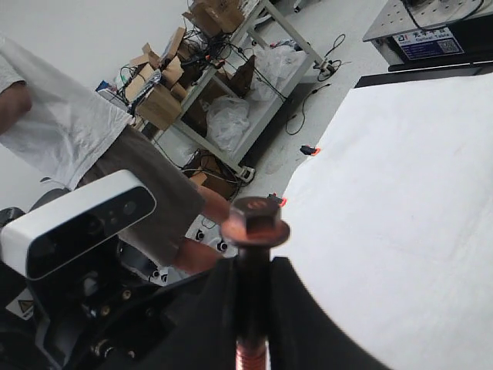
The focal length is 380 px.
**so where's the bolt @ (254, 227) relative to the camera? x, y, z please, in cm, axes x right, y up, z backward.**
(0.1, -1.6, -10.0)

